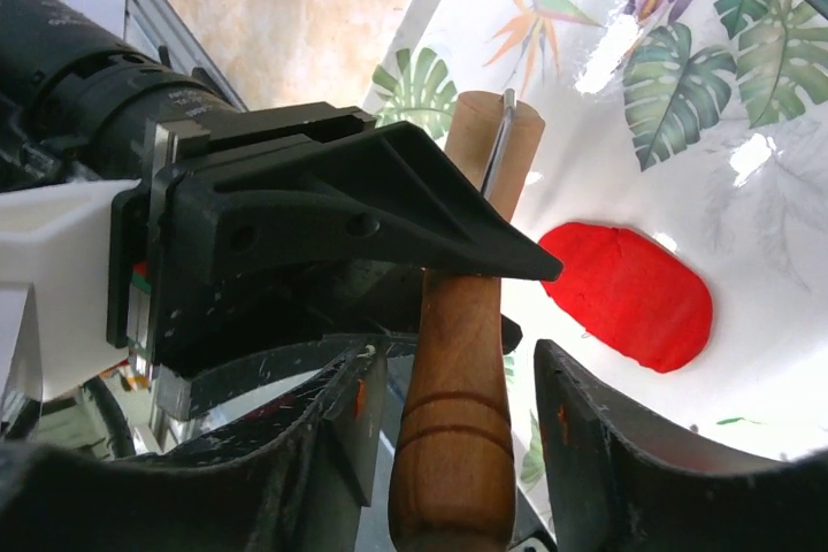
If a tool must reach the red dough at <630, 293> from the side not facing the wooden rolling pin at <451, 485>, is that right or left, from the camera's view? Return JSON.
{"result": "right"}

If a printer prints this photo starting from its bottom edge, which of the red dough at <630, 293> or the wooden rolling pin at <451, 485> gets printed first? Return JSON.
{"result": "the wooden rolling pin"}

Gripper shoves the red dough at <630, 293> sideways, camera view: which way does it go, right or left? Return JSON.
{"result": "right"}

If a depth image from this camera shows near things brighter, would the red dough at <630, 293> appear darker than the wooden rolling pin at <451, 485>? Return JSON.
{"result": "yes"}

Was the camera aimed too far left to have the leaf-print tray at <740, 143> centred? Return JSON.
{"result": "yes"}

